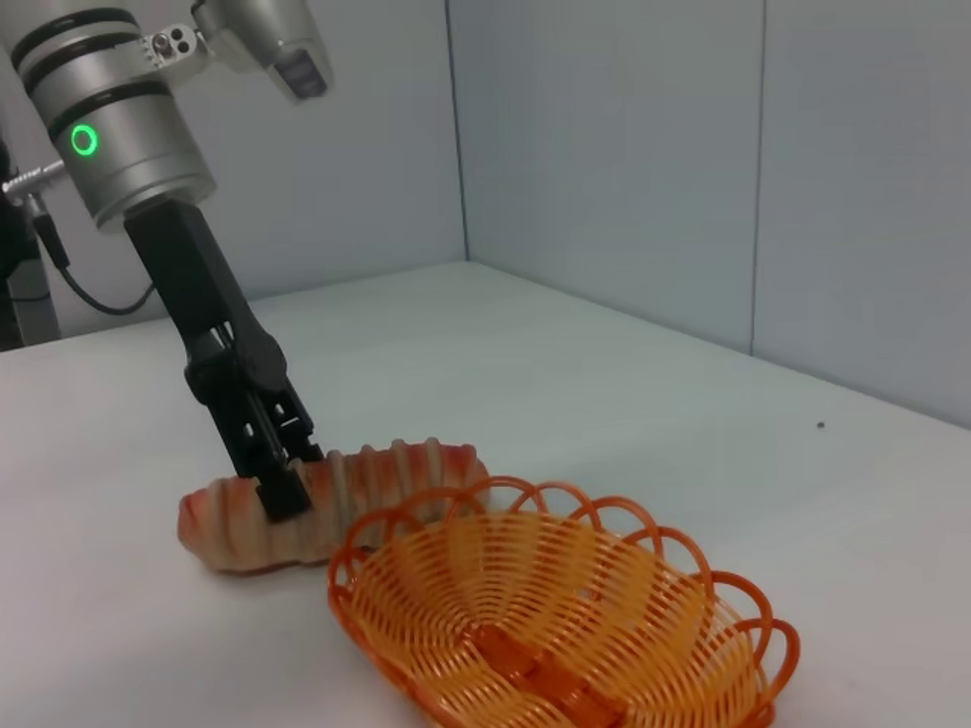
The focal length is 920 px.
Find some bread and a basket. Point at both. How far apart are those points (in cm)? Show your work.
Bread: at (395, 469), depth ≈ 43.4 cm
Basket: at (440, 607), depth ≈ 36.6 cm
Gap in the image plane ≈ 5.4 cm
Depth gap = 43.4 - 36.6 = 6.8 cm
Straight-line distance = sqrt(gap in the image plane^2 + depth gap^2) = sqrt(5.4^2 + 6.8^2) = 8.7 cm
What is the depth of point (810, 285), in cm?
60.8
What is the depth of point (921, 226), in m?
0.53
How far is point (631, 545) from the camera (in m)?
0.36
